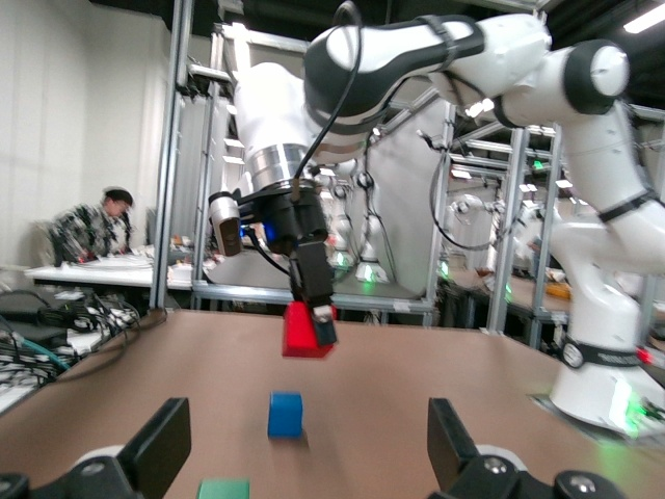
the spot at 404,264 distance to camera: 2500 mm
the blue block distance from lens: 604 mm
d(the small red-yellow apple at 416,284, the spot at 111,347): Not in this picture
